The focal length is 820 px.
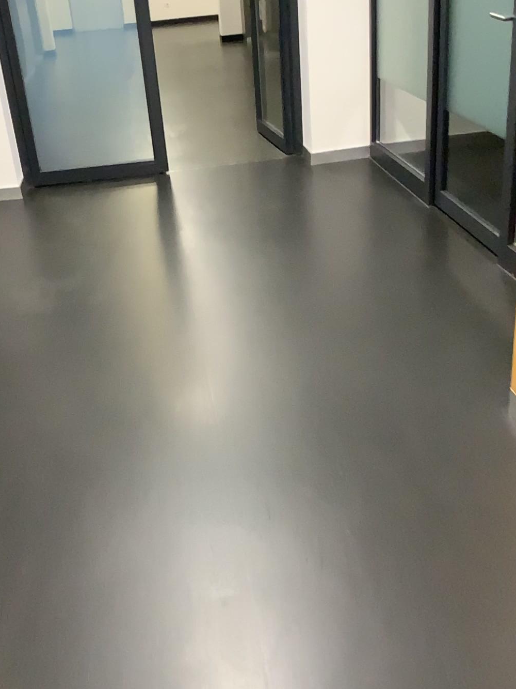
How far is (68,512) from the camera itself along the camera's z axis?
2266mm

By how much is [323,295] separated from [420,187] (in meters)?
1.37

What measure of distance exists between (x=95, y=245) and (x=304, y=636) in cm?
288

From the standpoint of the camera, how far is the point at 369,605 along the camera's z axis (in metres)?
1.89

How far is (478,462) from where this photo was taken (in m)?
2.36

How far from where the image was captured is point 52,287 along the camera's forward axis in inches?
149

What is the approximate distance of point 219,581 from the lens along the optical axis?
6.49 feet

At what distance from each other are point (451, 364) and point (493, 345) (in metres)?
0.21

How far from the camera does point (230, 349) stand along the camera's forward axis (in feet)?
10.1

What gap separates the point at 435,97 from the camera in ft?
13.8

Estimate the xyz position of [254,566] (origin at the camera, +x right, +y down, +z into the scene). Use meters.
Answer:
(-0.01, 0.54, 2.02)

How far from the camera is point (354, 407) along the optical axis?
2647mm

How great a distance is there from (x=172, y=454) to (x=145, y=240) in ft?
6.56

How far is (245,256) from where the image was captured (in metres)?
3.93

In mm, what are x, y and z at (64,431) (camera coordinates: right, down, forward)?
(-628, 280, 2648)

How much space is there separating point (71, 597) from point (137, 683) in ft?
1.06

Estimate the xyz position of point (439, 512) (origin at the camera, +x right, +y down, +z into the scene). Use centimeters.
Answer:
(47, 44, 217)
